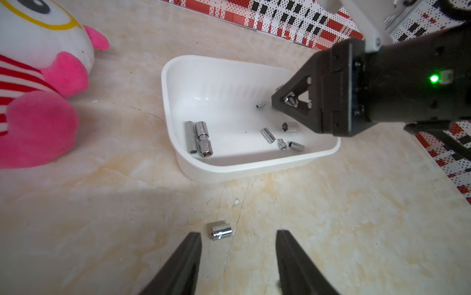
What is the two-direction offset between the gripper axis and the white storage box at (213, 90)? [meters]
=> Left: 0.040 m, up: 0.040 m
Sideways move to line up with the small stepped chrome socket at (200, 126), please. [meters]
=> Left: 0.053 m
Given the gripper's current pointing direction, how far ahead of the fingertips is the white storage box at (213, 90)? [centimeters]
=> 21.8 cm
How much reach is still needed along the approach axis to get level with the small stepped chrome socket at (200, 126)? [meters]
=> 0.156 m
